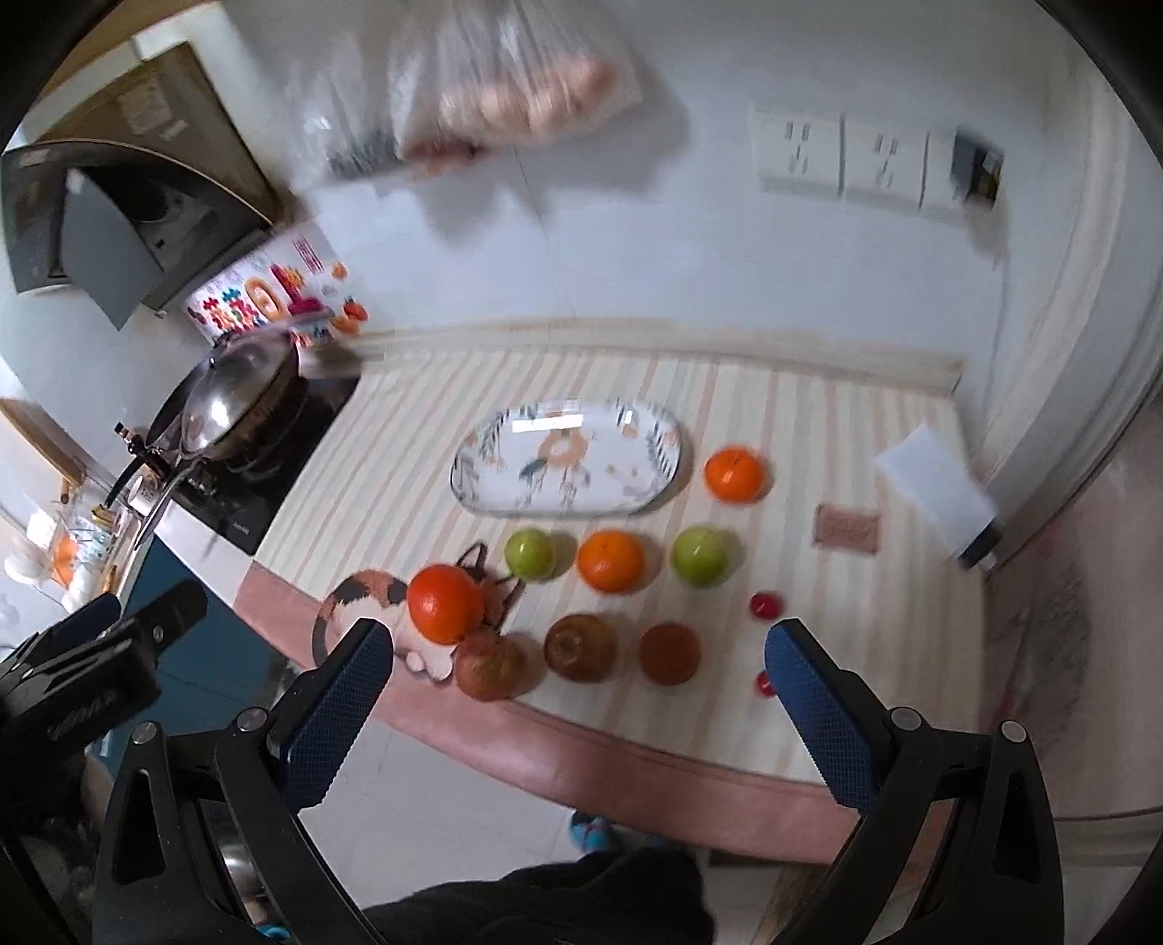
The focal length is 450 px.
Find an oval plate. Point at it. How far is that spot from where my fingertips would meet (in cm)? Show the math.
Where the fingertips would meet: pixel (582, 618), depth ≈ 12.9 cm
Oval plate: pixel (655, 466), depth ≈ 49.3 cm
Forward = object depth - fingertip depth = 49.3 - 12.9 = 36.4 cm
Right of the fingertips ≈ 8.4 cm
Down from the fingertips ≈ -6.7 cm
Distance = √(forward² + right² + down²) = √(36.4² + 8.4² + (-6.7)²) = 38.0 cm
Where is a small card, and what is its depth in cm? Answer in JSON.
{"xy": [847, 528], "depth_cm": 40.5}
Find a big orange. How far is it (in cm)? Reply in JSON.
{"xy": [444, 604], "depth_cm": 41.4}
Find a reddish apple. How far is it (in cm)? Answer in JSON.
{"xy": [490, 666], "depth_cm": 37.7}
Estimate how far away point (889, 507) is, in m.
0.401
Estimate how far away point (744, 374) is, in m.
0.546
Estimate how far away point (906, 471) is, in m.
0.404
